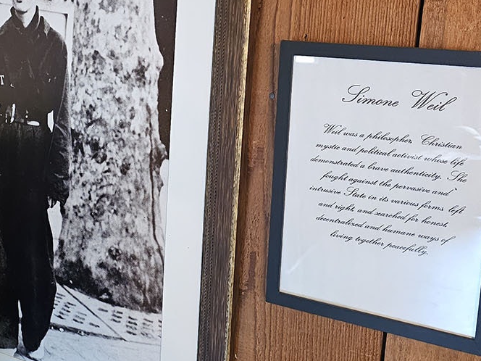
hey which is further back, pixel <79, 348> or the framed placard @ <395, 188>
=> pixel <79, 348>
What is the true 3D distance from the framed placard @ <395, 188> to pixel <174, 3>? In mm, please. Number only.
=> 312
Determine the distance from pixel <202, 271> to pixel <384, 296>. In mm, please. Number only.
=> 203
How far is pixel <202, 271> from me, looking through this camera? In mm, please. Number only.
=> 1048
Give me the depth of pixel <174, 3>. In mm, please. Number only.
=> 1026
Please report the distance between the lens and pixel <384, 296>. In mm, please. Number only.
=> 958
